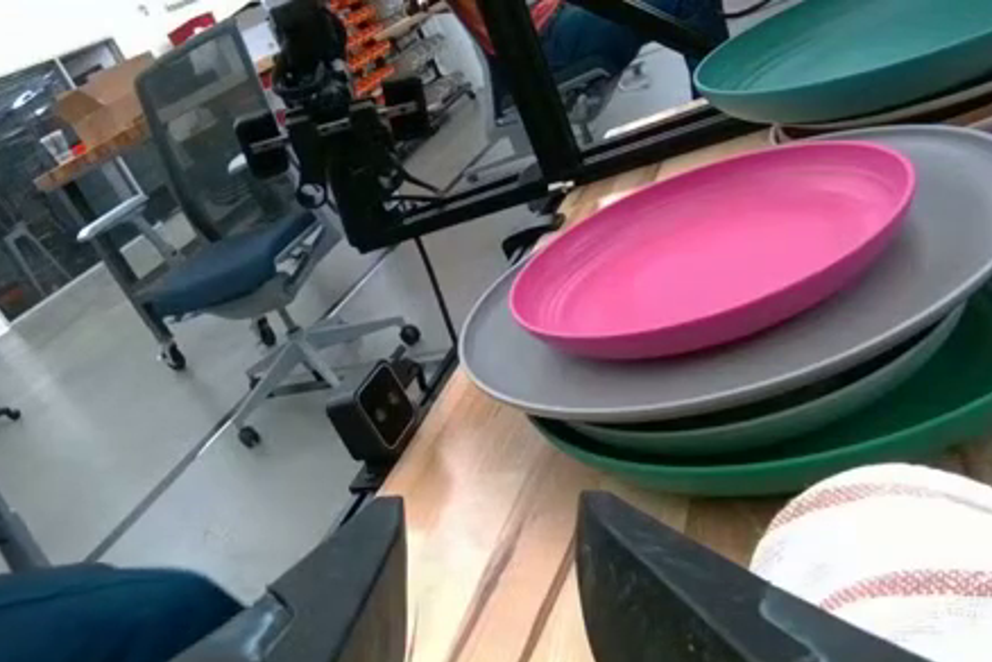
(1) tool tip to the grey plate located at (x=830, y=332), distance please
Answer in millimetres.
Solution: 240 mm
